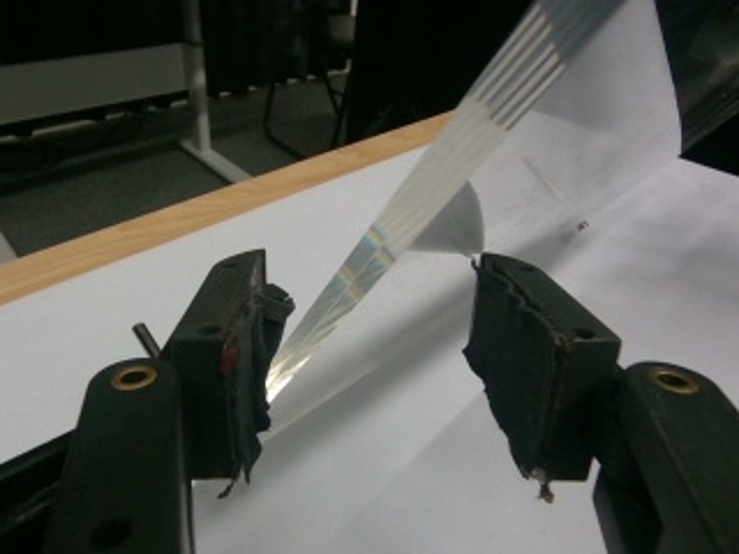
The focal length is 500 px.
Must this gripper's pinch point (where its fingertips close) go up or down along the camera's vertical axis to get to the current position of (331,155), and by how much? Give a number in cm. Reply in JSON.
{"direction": "up", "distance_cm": 12.9}

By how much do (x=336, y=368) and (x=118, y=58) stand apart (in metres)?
1.600

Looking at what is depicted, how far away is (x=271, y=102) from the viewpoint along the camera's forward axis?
2.071 metres

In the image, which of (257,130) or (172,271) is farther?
(257,130)

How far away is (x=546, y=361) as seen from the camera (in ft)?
0.260

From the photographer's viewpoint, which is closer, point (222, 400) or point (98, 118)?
point (222, 400)

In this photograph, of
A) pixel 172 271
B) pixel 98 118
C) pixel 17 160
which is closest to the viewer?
pixel 172 271

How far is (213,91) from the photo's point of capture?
7.091ft

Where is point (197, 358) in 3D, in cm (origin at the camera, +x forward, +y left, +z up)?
(7.3, 2.6, -1.2)

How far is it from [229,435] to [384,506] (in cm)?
14.3

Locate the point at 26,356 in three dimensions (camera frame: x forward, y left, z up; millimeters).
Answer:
(232, 170, -40)

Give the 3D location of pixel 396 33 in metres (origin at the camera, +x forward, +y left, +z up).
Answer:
(1.299, -0.066, 0.631)

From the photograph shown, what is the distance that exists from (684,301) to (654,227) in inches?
3.89

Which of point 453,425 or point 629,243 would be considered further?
point 629,243

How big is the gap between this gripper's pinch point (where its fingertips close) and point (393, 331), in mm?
172

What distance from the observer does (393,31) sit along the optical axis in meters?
1.302

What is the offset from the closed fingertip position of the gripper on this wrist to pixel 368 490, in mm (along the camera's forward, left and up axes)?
(92, 1, -81)

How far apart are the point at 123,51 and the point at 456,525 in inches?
66.75

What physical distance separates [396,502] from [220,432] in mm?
147

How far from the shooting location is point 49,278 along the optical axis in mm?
304

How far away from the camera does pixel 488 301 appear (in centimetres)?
9.9

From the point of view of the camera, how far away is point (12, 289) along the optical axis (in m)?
0.292

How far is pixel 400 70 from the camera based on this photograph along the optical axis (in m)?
1.330

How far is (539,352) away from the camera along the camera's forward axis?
8.1 centimetres

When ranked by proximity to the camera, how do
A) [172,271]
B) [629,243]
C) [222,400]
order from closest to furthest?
[222,400], [172,271], [629,243]

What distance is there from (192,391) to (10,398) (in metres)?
0.199

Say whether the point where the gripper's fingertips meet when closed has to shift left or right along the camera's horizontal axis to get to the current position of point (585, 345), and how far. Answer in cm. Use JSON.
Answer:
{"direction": "right", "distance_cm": 3.1}
